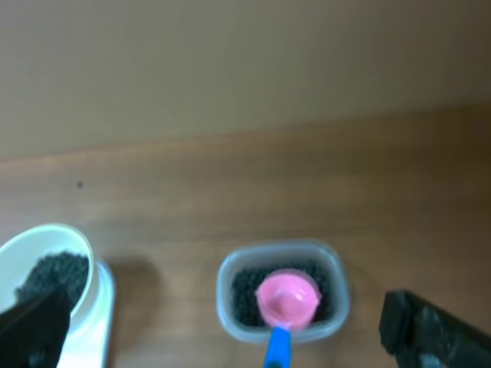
Q1. I want to know how far the pink scoop is from the camera. A rough figure will do.
A1. The pink scoop sits about 45 cm away.

Q2. I want to know how far the white bowl near x=53, y=238 is from the camera. A rough figure will do.
A2. The white bowl near x=53, y=238 sits about 49 cm away.

Q3. teleop here, will the pink scoop fit between the pads at 3.6 cm open?
A3. no

